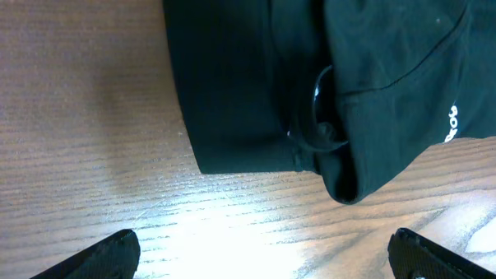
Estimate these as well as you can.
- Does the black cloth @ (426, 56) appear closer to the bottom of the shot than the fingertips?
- No
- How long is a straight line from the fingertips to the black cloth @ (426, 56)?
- About 0.211 m
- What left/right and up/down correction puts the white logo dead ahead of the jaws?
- Right by 0.156 m; up by 0.001 m
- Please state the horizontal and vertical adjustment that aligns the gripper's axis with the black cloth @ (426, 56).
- Right by 0.133 m; up by 0.045 m
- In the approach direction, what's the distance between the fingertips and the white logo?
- About 0.139 m
